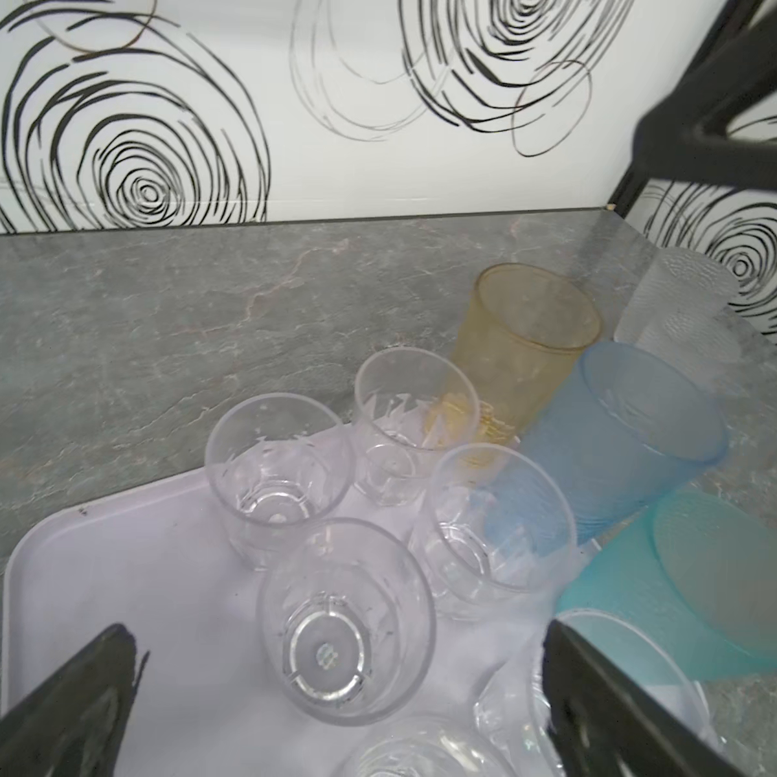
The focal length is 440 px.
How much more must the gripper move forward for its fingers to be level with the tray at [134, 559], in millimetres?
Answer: 151 mm
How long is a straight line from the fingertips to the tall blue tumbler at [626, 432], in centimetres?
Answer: 18.7 cm
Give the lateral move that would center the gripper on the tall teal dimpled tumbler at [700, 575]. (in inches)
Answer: Right: 6.8 in
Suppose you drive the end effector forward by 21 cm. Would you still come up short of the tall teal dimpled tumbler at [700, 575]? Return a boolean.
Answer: False
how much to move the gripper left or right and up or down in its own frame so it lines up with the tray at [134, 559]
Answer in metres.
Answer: Left: 0.133 m, down: 0.131 m
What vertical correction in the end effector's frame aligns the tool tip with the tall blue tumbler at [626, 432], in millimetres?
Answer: Down: 23 mm
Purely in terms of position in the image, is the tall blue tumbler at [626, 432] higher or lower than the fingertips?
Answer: Higher
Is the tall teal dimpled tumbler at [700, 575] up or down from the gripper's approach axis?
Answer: Down
